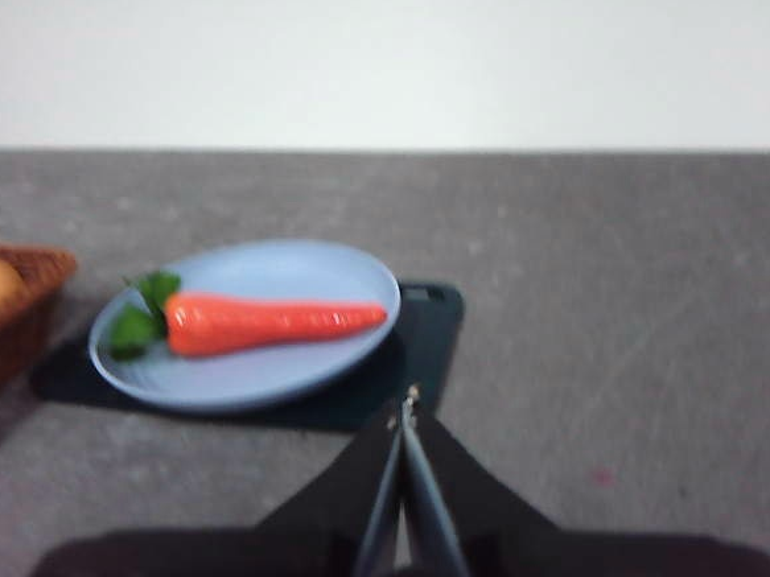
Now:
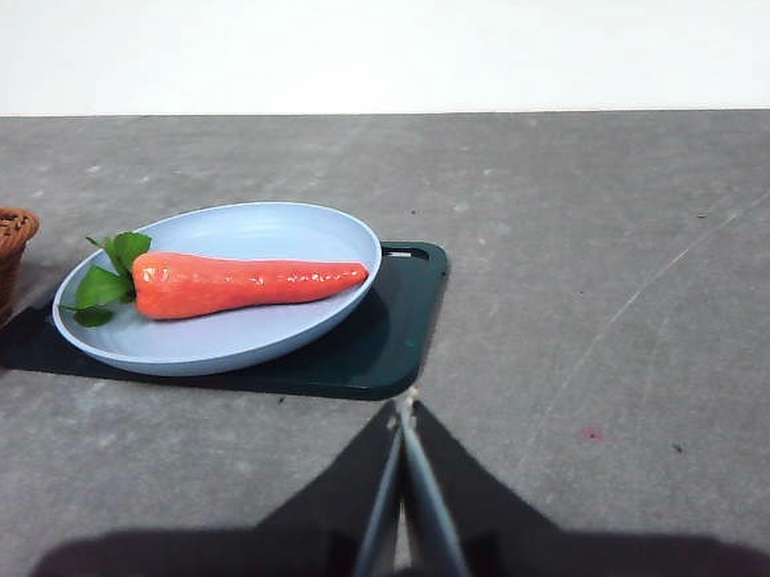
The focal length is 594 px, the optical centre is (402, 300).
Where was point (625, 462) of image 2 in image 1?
[632, 506]
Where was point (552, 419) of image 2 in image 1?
[563, 461]
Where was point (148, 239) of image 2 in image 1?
[178, 279]
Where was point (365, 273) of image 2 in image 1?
[383, 315]
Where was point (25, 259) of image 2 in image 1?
[60, 294]
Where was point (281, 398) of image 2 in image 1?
[305, 436]
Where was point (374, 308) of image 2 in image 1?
[393, 349]
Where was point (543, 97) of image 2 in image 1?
[555, 136]
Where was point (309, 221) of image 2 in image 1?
[330, 260]
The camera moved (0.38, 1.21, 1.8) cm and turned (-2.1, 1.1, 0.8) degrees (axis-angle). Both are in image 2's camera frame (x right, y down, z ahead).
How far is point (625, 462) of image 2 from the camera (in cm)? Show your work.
Same point in image 1: (632, 506)
Lens distortion: small
Without the rotation = (632, 506) rotated by (2.1, -1.1, -0.8) degrees = (619, 477)
Parallax in y = 477 - 462 = 15 px
Pixels from centre = 477 - 300 = 177 px
Depth = (focal length * move down - pixels from centre * move ahead) / parallax = (594 * 1.21 - 177 * 1.8) / 15 = (718.74 - 318.6) / 15 = 400.14 / 15 = 26.7 cm
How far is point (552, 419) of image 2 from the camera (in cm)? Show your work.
Same point in image 1: (563, 461)
Lens distortion: small
Without the rotation = (563, 461) rotated by (2.1, -1.1, -0.8) degrees = (551, 435)
Parallax in y = 435 - 419 = 16 px
Pixels from centre = 435 - 300 = 135 px
Depth = (focal length * move down - pixels from centre * move ahead) / parallax = (594 * 1.21 - 135 * 1.8) / 16 = (718.74 - 243) / 16 = 475.74 / 16 = 29.7 cm
